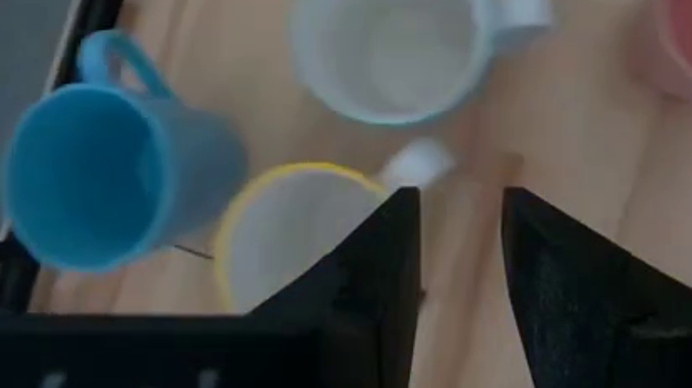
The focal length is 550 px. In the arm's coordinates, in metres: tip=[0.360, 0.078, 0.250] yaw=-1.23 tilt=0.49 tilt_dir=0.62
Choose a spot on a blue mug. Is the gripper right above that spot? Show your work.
Blue mug: at (123, 165)
Where the gripper would land: (494, 199)
Gap right in the image ≈ -0.211 m
Gap up in the image ≈ 0.022 m
Image right, in the arm's axes = (cos(yaw), sin(yaw)) = (cos(-1.23), sin(-1.23)) = (0.334, -0.942)
Image up, in the arm's axes = (-sin(yaw), cos(yaw)) = (0.942, 0.334)
Move = gap right × image right + gap up × image up = -0.211 × (0.334, -0.942) + 0.022 × (0.942, 0.334) = (-0.050, 0.206) m
Target = tip + move = (0.360, 0.078) + (-0.050, 0.206) = (0.310, 0.284) m
Distance to move = √((-0.050)² + 0.206²) = 0.212 m
Lined up (within 0.02 m)? 0.212 ≥ 0.02, so no
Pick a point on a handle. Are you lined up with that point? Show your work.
Handle: at (526, 9)
Where the gripper would land: (494, 199)
Gap right in the image ≈ 0.017 m
Gap up in the image ≈ 0.079 m
Image right, in the arm's axes = (cos(yaw), sin(yaw)) = (cos(-1.23), sin(-1.23)) = (0.334, -0.942)
Image up, in the arm's axes = (-sin(yaw), cos(yaw)) = (0.942, 0.334)
Move = gap right × image right + gap up × image up = 0.017 × (0.334, -0.942) + 0.079 × (0.942, 0.334) = (0.080, 0.010) m
Target = tip + move = (0.360, 0.078) + (0.080, 0.010) = (0.440, 0.088) m
Distance to move = √(0.080² + 0.010²) = 0.081 m
Lined up (within 0.02 m)? 0.081 ≥ 0.02, so no
